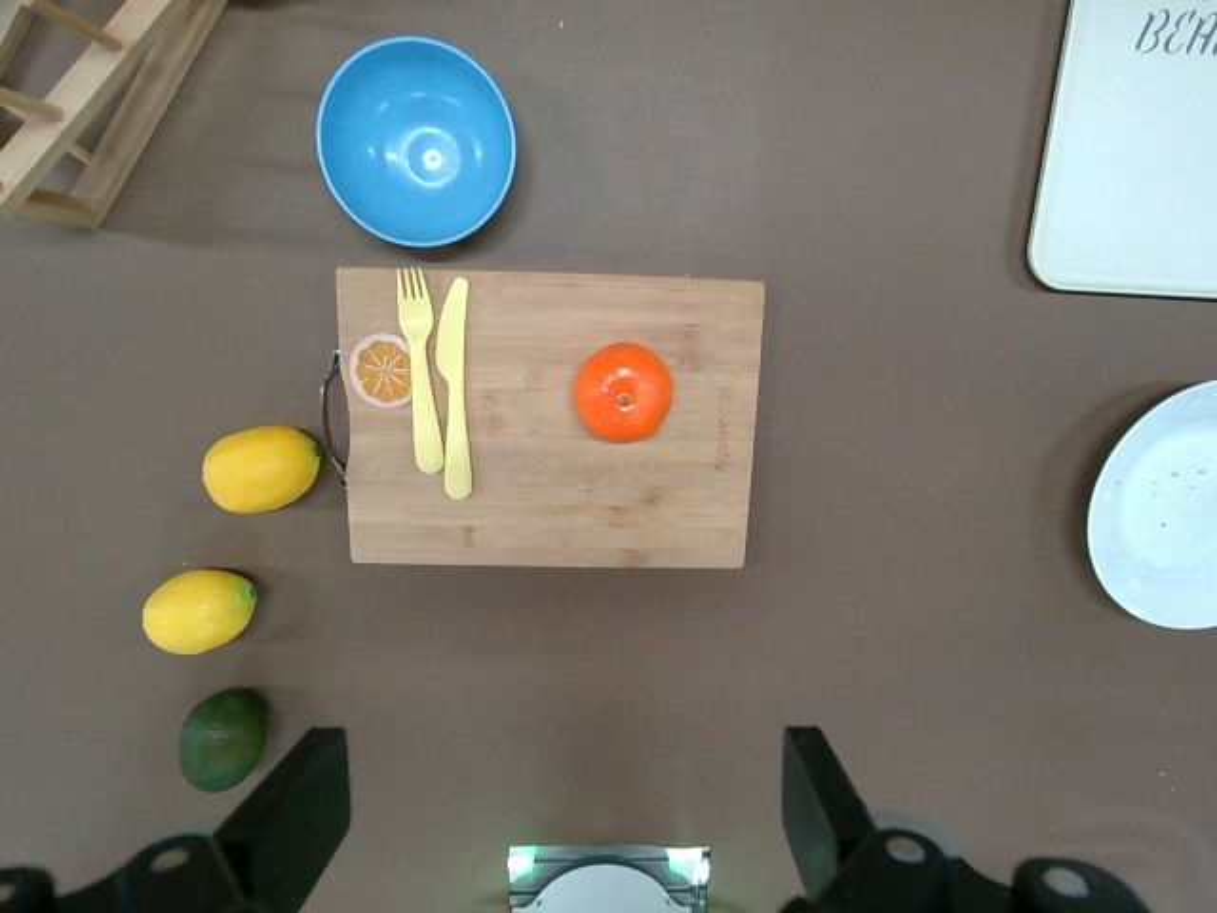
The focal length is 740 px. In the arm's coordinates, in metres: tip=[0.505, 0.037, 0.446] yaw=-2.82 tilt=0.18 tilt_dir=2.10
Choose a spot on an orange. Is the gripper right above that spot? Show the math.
Orange: pixel (626, 394)
Where the gripper would land: (579, 407)
Error right in the image ≈ 0.034 m
Error up in the image ≈ 0.011 m
Image right, in the arm's axes = (cos(yaw), sin(yaw)) = (cos(-2.82), sin(-2.82)) = (-0.949, -0.316)
Image up, in the arm's axes = (-sin(yaw), cos(yaw)) = (0.316, -0.949)
Move = error right × image right + error up × image up = 0.034 × (-0.949, -0.316) + 0.011 × (0.316, -0.949) = (-0.029, -0.021) m
Goal = tip + move = (0.505, 0.037) + (-0.029, -0.021) = (0.476, 0.016) m
Length of the move = √((-0.029)² + (-0.021)²) = 0.036 m
Lined up (within 0.02 m)? 0.036 ≥ 0.02, so no
